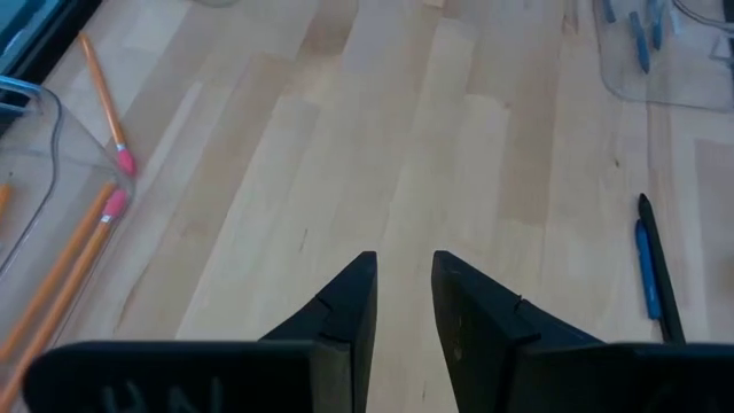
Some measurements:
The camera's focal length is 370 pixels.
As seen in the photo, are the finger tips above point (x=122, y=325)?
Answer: yes
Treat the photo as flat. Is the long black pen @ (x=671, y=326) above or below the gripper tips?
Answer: below
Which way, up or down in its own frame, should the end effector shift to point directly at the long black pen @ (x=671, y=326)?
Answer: down
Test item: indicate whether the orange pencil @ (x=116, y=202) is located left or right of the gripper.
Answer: left
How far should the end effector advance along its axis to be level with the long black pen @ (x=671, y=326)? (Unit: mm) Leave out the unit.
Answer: 157
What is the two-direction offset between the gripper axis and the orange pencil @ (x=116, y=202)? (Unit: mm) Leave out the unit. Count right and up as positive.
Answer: -241, -52
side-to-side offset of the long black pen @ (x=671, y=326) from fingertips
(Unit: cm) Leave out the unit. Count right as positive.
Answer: 23.8
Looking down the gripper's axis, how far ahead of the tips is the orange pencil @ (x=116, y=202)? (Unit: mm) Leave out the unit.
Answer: 218
